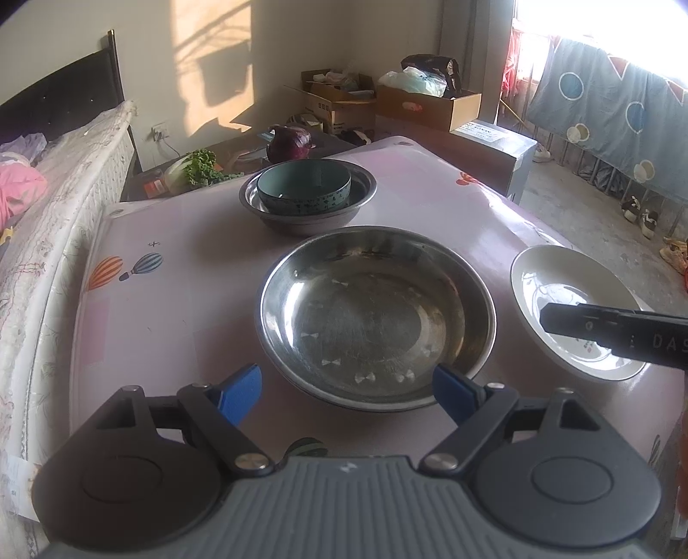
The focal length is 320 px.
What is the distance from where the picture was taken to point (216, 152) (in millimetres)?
762

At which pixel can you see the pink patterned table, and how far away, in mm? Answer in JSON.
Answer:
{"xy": [180, 280], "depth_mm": 330}

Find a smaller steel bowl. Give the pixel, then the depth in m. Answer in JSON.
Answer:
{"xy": [310, 209], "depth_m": 0.345}

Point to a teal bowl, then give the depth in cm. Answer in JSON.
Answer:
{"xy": [303, 189], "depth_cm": 41.1}

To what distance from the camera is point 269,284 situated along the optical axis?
0.27 m

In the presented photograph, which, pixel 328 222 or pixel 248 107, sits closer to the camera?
pixel 328 222

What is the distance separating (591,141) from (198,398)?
2697 mm

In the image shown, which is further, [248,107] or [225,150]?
[248,107]

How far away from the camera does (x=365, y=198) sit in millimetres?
360

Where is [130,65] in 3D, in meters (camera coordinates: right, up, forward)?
(-1.179, 1.242, 1.109)

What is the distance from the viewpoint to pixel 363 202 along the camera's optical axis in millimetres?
354

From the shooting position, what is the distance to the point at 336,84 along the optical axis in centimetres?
157.7

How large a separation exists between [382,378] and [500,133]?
1.18 m

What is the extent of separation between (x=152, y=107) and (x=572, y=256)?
2003 mm

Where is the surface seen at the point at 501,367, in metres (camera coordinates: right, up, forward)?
(0.136, -0.066, 0.255)

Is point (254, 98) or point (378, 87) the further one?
point (254, 98)

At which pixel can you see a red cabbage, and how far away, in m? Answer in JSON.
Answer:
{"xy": [289, 142], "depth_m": 0.605}

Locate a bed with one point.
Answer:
(38, 240)

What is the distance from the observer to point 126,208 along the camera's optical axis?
495 mm

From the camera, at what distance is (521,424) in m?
0.08

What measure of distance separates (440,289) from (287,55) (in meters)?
1.93

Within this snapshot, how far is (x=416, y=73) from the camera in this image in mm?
897

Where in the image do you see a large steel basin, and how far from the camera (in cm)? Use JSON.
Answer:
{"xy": [379, 313], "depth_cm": 29.5}
